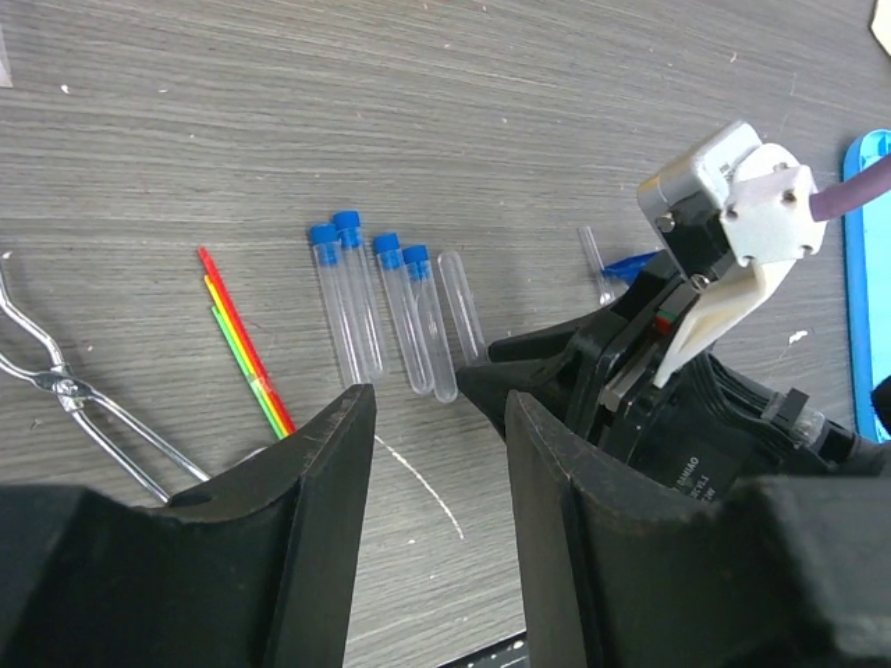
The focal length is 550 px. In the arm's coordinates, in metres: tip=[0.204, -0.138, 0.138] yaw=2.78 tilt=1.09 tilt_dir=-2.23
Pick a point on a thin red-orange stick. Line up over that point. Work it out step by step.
Thin red-orange stick: at (202, 251)
Where the gripper would land: (306, 399)
Offset right in the picture ≈ -0.050 m
Offset up in the picture ≈ 0.065 m
Picture right, in the arm's axes = (cos(yaw), sin(yaw)) = (cos(2.78), sin(2.78)) = (-0.935, 0.354)
Picture up, in the arm's axes = (-sin(yaw), cos(yaw)) = (-0.354, -0.935)
Move = offset right · picture right + offset up · picture up = -0.050 · (-0.935, 0.354) + 0.065 · (-0.354, -0.935) = (0.024, -0.078) m
Target = tip + move = (0.204, -0.138) + (0.024, -0.078) = (0.228, -0.216) m
Distance to move = √(0.024² + (-0.078)²) = 0.082 m
Lined up to begin with (within 0.02 m)? 0.082 ≥ 0.02, so no
